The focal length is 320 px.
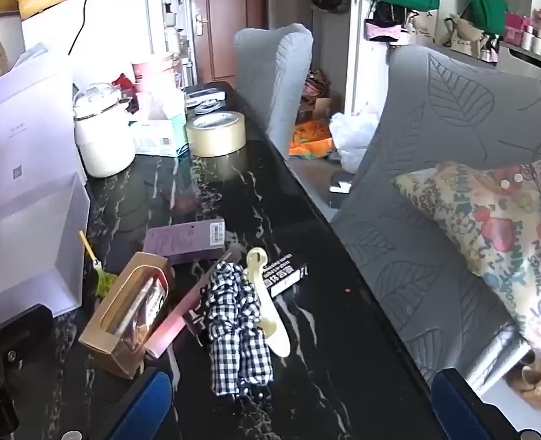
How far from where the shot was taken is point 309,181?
1855 millimetres

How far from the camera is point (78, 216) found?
36.7 cm

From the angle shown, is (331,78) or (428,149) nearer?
(428,149)

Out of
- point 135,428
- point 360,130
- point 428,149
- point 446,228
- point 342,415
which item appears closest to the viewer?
point 135,428

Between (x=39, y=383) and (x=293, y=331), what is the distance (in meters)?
0.25

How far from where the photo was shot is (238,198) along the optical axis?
414 mm

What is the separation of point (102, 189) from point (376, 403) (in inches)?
19.51

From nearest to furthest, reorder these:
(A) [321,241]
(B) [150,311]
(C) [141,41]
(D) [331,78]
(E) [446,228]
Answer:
1. (B) [150,311]
2. (E) [446,228]
3. (A) [321,241]
4. (C) [141,41]
5. (D) [331,78]

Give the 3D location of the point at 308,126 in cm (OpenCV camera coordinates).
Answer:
(25.3, -66.2, 215.0)

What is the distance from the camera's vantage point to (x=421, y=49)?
414 millimetres

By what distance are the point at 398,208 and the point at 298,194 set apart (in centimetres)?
16.0

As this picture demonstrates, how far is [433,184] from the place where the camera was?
12.20 inches

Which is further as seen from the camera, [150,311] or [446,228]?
[446,228]

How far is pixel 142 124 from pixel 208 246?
1.096 feet

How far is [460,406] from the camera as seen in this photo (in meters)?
0.07

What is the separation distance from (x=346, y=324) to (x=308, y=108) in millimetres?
2252

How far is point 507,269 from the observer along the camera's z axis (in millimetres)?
222

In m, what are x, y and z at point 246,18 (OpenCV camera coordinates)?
(-0.347, -2.510, 3.327)

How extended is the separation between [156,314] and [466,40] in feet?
8.24

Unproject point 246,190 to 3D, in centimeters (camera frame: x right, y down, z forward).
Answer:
(-3.3, -4.0, 42.8)

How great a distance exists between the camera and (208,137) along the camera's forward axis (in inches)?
19.94

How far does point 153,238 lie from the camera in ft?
1.10

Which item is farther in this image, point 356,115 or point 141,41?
point 356,115
